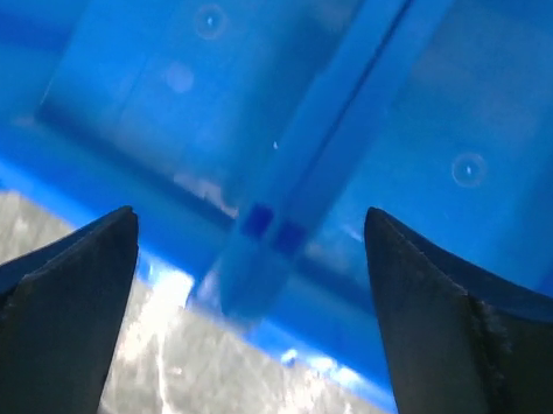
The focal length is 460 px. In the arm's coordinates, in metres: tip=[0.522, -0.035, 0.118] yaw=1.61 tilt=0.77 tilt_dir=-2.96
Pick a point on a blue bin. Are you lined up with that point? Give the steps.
Blue bin: at (251, 63)
Spot straight below the gripper: (250, 217)
Error right in the picture ≈ -0.018 m
Error up in the picture ≈ 0.059 m
Picture right, in the arm's axes = (cos(yaw), sin(yaw)) = (cos(1.61), sin(1.61)) = (-0.039, 0.999)
Picture up, in the arm's axes = (-sin(yaw), cos(yaw)) = (-0.999, -0.039)
Move = error right × picture right + error up × picture up = -0.018 × (-0.039, 0.999) + 0.059 × (-0.999, -0.039) = (-0.058, -0.020) m
New position = tip + move = (0.522, -0.035) + (-0.058, -0.020) = (0.464, -0.055) m
Length of the move = √((-0.058)² + (-0.020)²) = 0.061 m
Lined up (within 0.02 m)? 0.061 ≥ 0.02, so no
